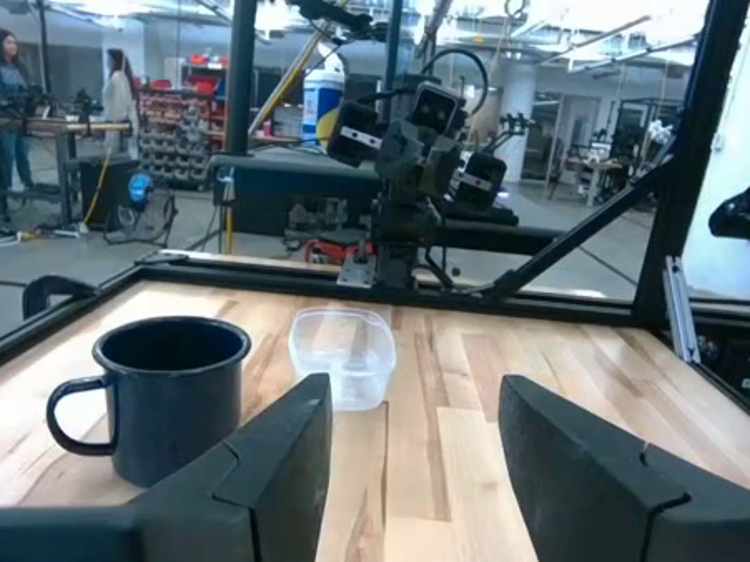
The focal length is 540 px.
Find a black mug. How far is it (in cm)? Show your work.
Pixel: (173, 381)
Edge pixels: (74, 452), (242, 329)
Apparent size = √((242 - 74)² + (452 - 329)²) = 208 px
True size ≈ 13.0 cm
Distance from the camera = focal length · true size / apparent size = 540 · 13.0 / 208 = 33.8 cm
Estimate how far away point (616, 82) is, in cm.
385.6
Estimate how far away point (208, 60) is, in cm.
387.0
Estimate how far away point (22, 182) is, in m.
3.48
